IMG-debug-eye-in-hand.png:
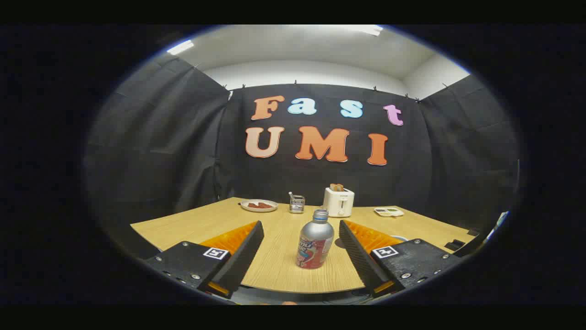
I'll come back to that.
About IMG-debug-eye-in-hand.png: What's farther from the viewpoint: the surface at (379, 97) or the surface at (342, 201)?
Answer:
the surface at (379, 97)
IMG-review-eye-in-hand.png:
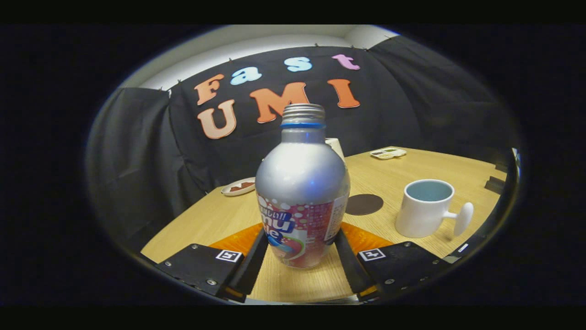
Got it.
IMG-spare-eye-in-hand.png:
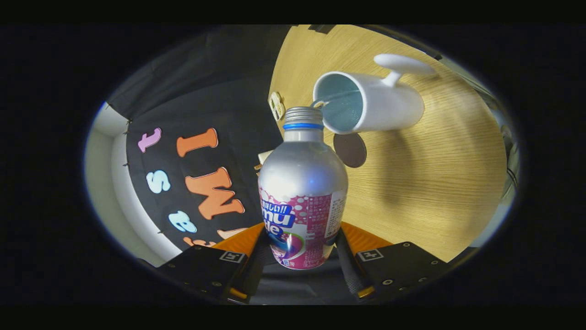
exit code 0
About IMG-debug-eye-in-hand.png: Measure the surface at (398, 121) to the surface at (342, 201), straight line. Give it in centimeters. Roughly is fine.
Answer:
83 cm
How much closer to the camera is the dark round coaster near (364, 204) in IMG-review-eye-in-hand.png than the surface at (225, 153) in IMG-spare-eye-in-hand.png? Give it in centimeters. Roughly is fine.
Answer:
39 cm
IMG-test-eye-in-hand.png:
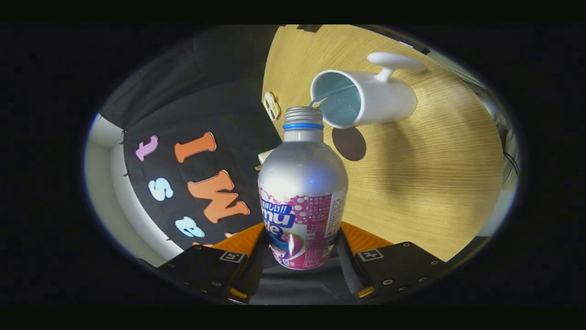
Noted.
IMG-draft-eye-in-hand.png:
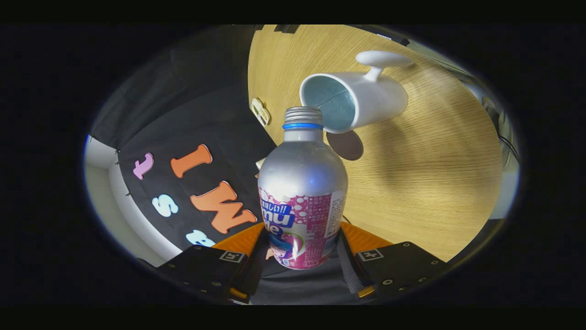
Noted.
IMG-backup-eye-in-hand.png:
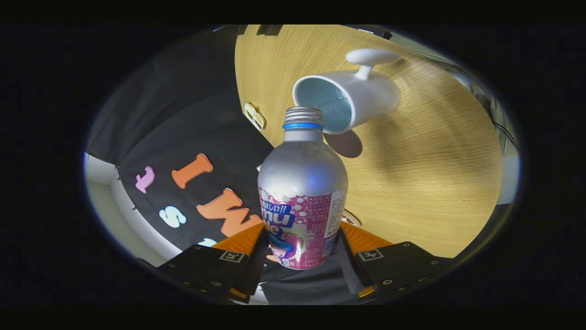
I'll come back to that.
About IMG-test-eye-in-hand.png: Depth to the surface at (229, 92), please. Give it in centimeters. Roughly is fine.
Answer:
61 cm
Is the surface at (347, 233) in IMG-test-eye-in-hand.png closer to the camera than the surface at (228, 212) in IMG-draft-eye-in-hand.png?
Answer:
yes
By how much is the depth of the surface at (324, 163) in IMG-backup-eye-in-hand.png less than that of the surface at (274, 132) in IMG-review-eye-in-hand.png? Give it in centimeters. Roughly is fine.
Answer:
66 cm
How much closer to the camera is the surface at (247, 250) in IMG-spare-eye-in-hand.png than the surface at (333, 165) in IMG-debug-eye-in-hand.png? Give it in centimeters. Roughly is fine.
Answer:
82 cm
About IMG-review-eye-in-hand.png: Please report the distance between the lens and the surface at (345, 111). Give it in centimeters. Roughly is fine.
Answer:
70 cm
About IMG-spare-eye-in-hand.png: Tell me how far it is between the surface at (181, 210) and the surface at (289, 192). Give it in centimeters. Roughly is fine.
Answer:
85 cm
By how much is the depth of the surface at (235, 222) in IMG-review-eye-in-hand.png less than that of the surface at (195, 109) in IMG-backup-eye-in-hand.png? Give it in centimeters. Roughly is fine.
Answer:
23 cm
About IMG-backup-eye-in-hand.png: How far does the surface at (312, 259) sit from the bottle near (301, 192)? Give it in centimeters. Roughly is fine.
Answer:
8 cm
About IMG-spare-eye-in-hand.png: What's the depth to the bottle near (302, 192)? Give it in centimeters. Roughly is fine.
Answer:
8 cm
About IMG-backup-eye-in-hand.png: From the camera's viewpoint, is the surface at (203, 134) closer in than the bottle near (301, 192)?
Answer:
no
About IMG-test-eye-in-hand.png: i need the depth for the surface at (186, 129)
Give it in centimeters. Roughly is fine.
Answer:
58 cm
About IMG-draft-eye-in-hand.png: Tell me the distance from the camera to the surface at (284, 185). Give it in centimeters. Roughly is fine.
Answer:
9 cm
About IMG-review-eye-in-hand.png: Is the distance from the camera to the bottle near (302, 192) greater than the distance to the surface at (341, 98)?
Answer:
no
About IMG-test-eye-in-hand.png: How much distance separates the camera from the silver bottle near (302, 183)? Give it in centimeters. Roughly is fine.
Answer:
8 cm
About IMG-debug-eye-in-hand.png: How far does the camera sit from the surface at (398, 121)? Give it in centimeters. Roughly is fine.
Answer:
86 cm
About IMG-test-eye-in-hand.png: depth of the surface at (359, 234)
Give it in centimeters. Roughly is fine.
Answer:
10 cm
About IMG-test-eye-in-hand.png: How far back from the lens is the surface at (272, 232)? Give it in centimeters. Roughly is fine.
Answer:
10 cm
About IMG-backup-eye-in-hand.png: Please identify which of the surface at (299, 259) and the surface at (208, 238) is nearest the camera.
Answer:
the surface at (299, 259)
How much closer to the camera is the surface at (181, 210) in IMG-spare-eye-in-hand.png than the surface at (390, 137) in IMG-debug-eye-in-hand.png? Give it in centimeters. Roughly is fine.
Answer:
24 cm
